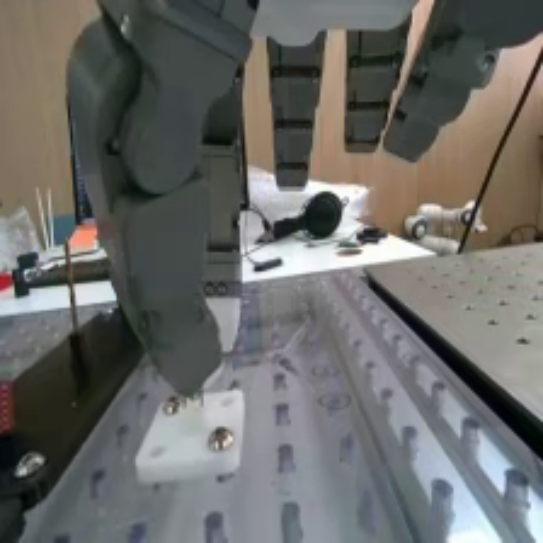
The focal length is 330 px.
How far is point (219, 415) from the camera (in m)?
0.144
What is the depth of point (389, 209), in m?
2.549
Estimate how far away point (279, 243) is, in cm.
94.7
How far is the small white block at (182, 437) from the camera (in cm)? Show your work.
Physical size ≈ 4.0 cm
Opposite edges: (143, 442), (241, 431)
Size in pixels = √((241 − 143)² + (442 − 431)²) = 99 px
Depth = focal length × physical size ÷ size in pixels = 330 × 4.0 ÷ 99 = 13.3 cm
